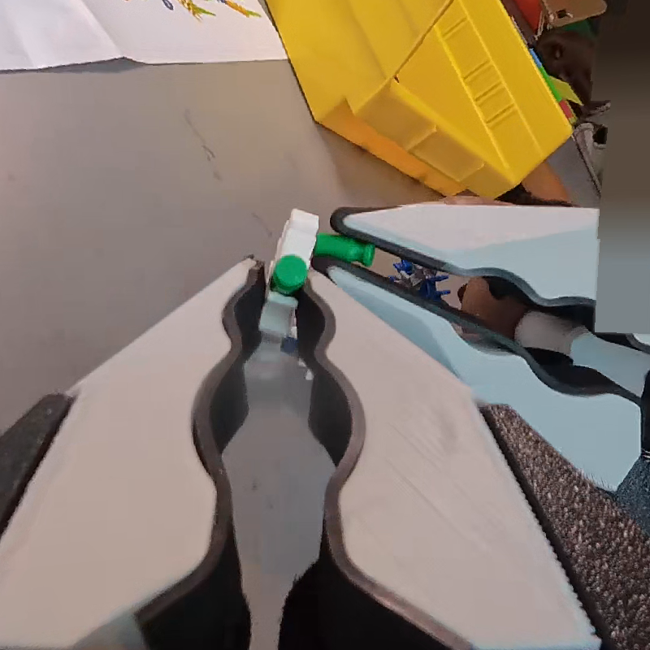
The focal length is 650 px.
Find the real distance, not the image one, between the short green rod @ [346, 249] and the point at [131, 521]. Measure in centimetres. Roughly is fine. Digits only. 9
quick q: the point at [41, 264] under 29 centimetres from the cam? yes
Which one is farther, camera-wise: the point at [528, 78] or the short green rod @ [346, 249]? point at [528, 78]
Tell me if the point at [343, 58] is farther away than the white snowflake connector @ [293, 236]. yes
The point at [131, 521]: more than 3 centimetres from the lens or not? yes
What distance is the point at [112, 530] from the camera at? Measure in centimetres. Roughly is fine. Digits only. 7
